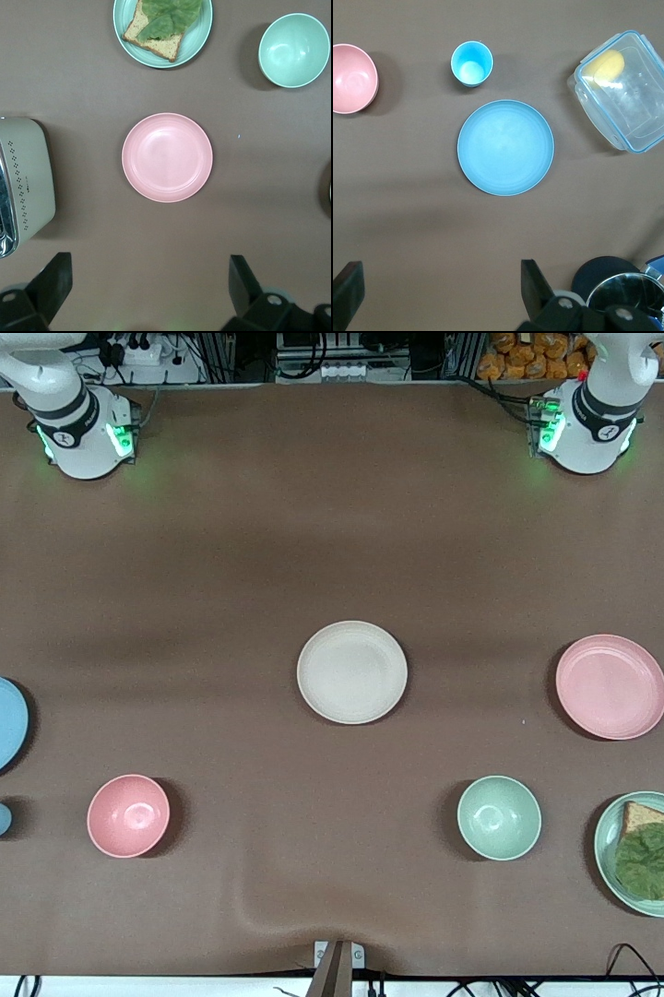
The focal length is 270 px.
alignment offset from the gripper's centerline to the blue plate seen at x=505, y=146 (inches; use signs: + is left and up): [-4.3, 2.2]
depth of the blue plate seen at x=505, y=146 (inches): 22.4
